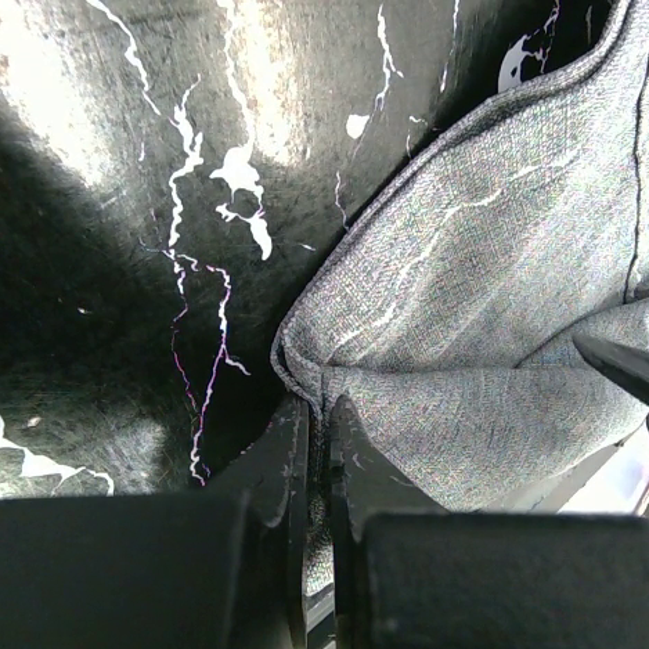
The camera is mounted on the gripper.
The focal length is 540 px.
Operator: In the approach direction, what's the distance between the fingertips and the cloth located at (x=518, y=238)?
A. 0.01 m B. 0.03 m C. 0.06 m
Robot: C.
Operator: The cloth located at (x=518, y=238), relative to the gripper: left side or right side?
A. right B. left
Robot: A.
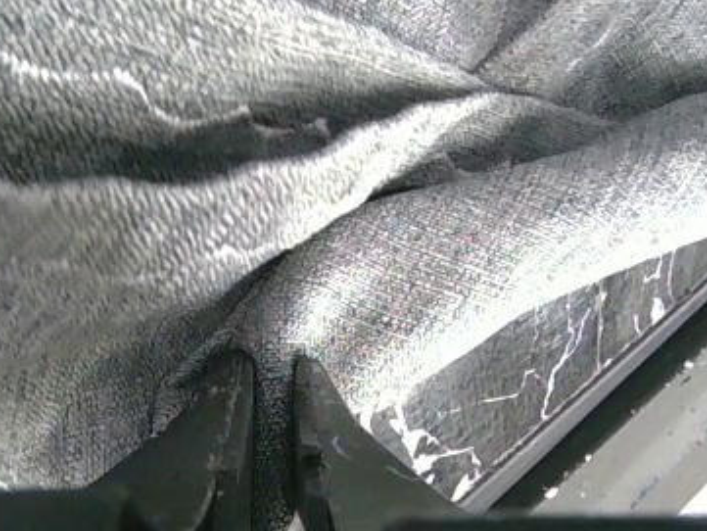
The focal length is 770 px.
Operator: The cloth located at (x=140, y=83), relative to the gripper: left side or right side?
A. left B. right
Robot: A.
